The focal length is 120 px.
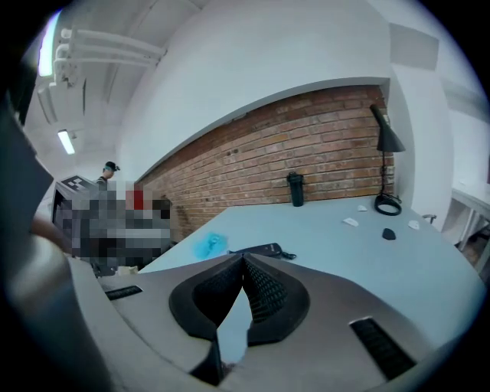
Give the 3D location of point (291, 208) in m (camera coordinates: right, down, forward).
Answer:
(0.278, 0.074, 0.669)

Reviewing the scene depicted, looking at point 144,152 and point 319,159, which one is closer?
point 319,159

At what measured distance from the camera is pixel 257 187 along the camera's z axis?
83.4cm

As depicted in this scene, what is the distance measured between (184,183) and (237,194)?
696 mm

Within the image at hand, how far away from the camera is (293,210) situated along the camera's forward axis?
63.3cm

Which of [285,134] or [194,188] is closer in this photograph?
[285,134]

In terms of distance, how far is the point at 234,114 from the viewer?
2.124 ft

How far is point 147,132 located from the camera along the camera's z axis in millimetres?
1134

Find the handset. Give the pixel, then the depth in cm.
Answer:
[260, 250], 32.5 cm

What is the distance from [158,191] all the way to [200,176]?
3.726 feet

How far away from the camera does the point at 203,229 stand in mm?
681

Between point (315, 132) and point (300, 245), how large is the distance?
0.608m

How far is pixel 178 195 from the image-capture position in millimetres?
1345

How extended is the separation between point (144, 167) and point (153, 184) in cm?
33.3

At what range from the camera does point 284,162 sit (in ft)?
2.280

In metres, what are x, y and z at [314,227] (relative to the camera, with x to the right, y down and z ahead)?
(0.289, 0.131, 0.435)

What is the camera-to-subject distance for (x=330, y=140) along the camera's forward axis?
533mm

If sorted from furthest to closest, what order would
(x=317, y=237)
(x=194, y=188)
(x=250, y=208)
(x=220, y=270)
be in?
(x=194, y=188)
(x=250, y=208)
(x=317, y=237)
(x=220, y=270)
